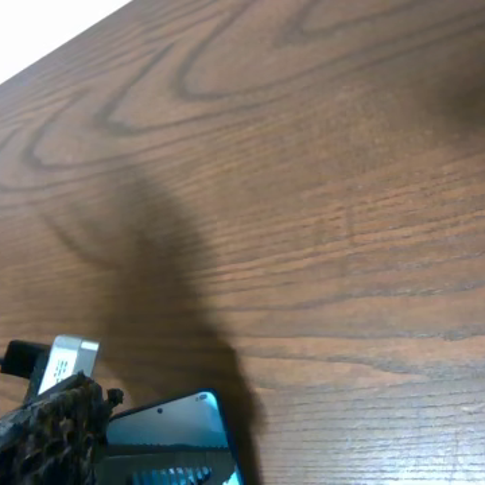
Prompt: gripper to the phone seen at (197, 450) move?? left right up down fwd back
Answer in centimetres.
Response: To land the fingertips on the phone seen at (197, 450), translate the gripper 6.1 centimeters to the left, 15.1 centimeters down and 11.2 centimeters forward.

